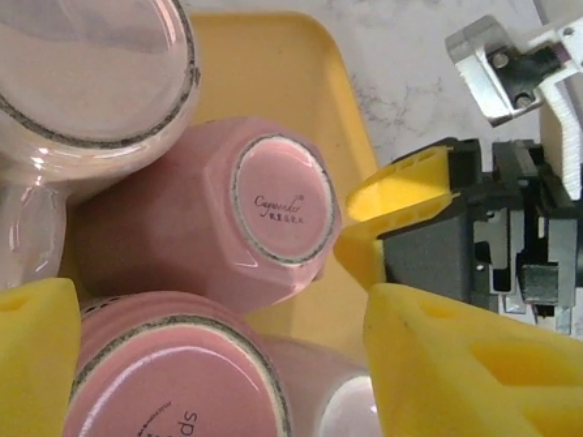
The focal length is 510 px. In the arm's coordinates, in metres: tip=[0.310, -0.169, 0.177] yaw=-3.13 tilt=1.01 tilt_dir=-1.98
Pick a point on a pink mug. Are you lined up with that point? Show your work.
Pink mug: at (266, 211)
Going straight down, the gripper lands at: (122, 317)
Gap right in the picture ≈ 0.051 m
Gap up in the picture ≈ 0.037 m
Picture right, in the arm's axes = (cos(yaw), sin(yaw)) = (cos(-3.13), sin(-3.13)) = (-1.000, -0.012)
Picture up, in the arm's axes = (-sin(yaw), cos(yaw)) = (0.012, -1.000)
Move = gap right * picture right + gap up * picture up = 0.051 * (-1.000, -0.012) + 0.037 * (0.012, -1.000) = (-0.051, -0.038) m
Target = tip + move = (0.310, -0.169) + (-0.051, -0.038) = (0.259, -0.207) m
Length of the move = sqrt((-0.051)^2 + (-0.038)^2) = 0.064 m
Lined up (within 0.02 m)? 0.064 >= 0.02, so no
